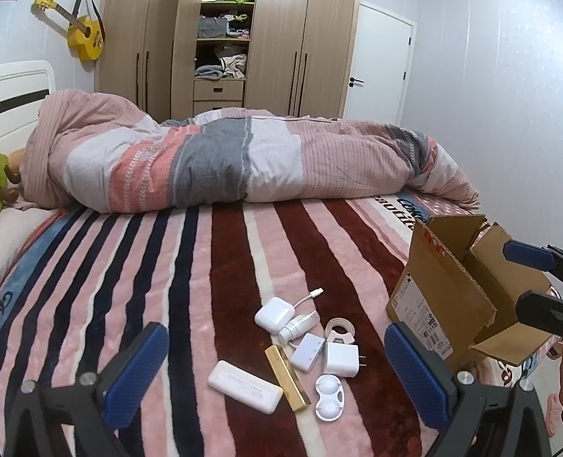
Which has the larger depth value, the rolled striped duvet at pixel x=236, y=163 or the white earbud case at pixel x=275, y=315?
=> The rolled striped duvet
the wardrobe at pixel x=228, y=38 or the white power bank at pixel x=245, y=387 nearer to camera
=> The white power bank
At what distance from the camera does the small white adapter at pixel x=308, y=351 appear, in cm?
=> 29.6 cm
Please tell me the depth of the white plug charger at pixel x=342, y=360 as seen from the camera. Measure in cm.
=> 27.7 cm
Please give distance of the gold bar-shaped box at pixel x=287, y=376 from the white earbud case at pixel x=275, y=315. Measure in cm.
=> 9.1 cm
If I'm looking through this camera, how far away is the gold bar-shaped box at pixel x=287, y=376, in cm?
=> 26.6 cm
